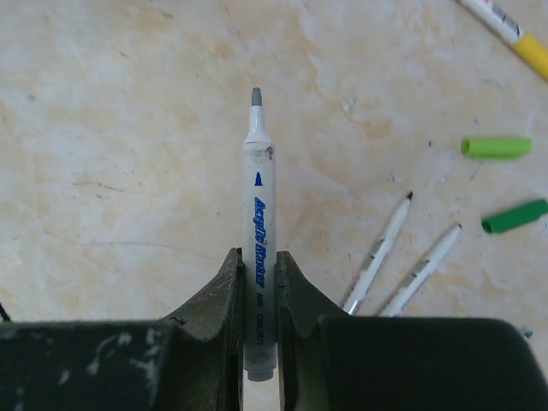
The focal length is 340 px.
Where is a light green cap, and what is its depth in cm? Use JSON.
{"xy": [510, 147], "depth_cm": 21.8}
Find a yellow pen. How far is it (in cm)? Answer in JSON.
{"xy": [527, 47], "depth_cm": 21.5}
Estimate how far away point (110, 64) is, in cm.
21.2
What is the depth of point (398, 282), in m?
0.233
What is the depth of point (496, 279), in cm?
23.6
